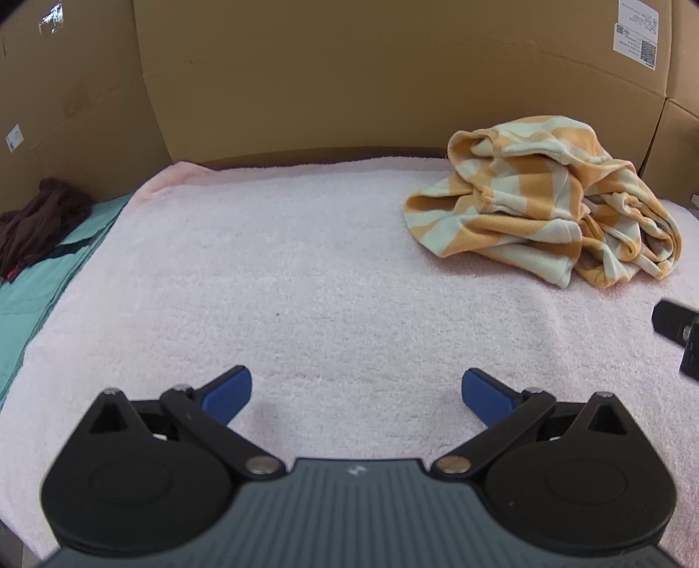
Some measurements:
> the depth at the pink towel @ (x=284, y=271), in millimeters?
around 228 mm
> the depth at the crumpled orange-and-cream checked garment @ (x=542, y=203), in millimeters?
around 190 mm
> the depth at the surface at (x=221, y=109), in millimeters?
around 307 mm
